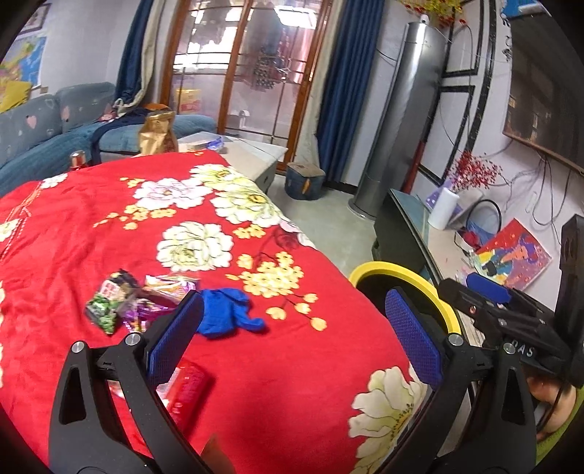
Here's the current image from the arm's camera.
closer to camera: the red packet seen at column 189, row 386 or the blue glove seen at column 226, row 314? The red packet.
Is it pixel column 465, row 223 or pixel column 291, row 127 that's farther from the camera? Pixel column 291, row 127.
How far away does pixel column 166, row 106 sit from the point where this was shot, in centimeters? Roughly 190.9 cm.
